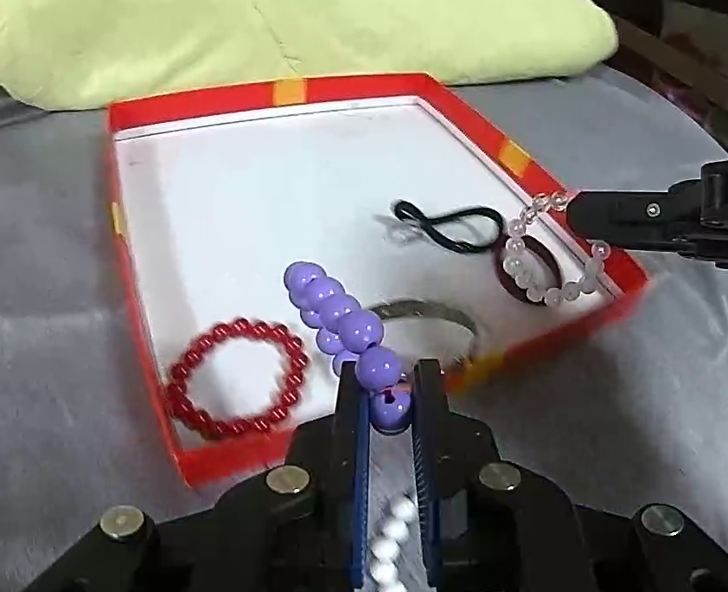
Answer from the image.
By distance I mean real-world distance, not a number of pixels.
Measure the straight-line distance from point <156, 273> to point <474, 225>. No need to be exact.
Approximately 8 inches.
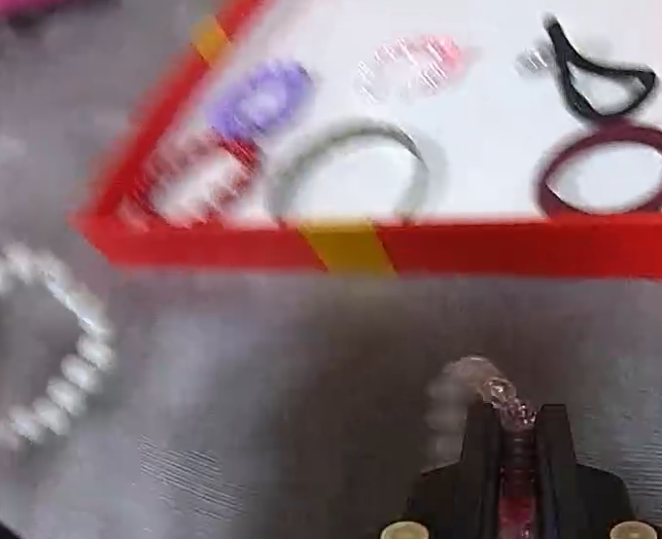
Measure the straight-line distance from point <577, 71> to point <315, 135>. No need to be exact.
Approximately 5 inches.
